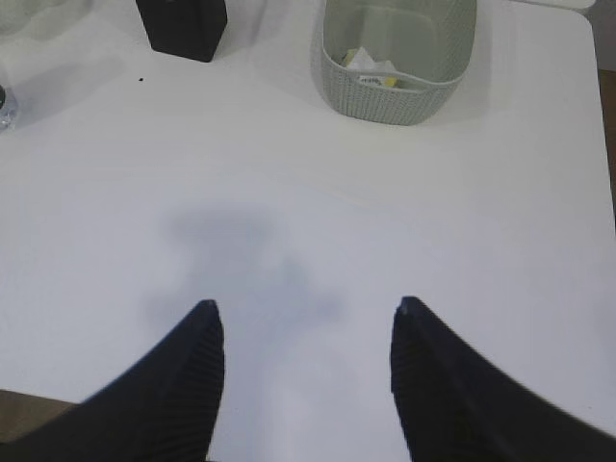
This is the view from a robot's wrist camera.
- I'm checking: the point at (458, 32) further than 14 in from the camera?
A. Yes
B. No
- A.
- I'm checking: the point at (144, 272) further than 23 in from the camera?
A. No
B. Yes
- A.
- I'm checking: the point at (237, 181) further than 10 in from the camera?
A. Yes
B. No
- A.
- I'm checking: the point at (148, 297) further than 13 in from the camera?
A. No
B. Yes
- B.
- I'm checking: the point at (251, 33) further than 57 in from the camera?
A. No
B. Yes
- A.
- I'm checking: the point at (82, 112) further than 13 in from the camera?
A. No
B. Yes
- B.
